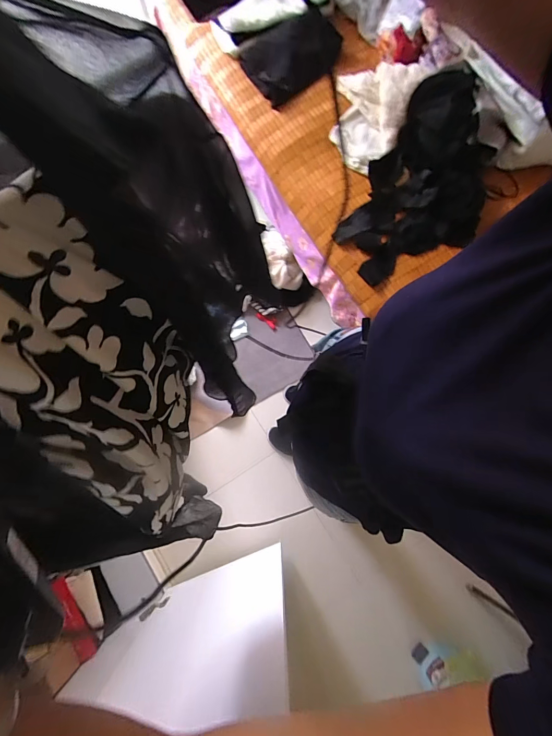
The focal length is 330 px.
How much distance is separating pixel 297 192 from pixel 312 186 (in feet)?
0.171

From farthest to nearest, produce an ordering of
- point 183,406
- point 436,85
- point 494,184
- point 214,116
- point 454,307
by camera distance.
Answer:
point 214,116 → point 494,184 → point 436,85 → point 183,406 → point 454,307

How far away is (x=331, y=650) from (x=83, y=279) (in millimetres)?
1588

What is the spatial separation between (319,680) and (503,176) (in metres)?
1.855

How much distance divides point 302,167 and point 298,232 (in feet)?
0.672

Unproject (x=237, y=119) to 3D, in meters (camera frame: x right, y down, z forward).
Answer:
(-0.138, -0.884, 1.187)

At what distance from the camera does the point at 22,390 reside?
19.8 centimetres

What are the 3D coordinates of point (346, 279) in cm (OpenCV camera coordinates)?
(22.5, -28.5, 107.0)

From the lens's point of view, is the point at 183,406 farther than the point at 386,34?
No

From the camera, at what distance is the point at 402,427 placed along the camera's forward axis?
0.240 meters

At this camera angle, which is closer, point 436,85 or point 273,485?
point 436,85

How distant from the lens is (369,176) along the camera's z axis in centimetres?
108.0

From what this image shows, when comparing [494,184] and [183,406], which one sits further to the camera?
[494,184]

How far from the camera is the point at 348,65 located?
113.8 centimetres

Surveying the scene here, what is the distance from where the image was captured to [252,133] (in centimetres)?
115.8

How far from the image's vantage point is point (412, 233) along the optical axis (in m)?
1.044

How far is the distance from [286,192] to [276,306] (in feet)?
1.571

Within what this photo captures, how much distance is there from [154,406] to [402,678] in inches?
60.61

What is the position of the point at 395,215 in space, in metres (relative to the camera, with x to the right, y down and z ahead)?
(0.374, -0.477, 1.048)

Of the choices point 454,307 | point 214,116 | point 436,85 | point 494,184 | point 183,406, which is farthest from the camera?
point 214,116

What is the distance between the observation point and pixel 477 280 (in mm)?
221

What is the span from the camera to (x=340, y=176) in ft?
3.582

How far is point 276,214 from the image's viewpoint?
1.313m
